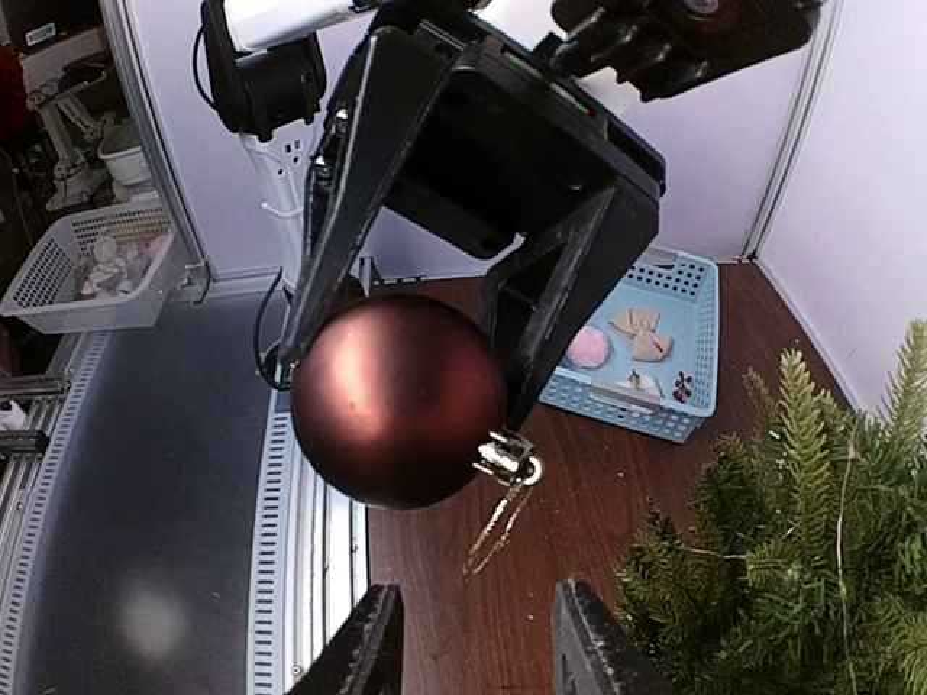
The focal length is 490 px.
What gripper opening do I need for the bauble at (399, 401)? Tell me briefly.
Maybe 39 millimeters.
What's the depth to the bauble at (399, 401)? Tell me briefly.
89 millimeters, roughly.
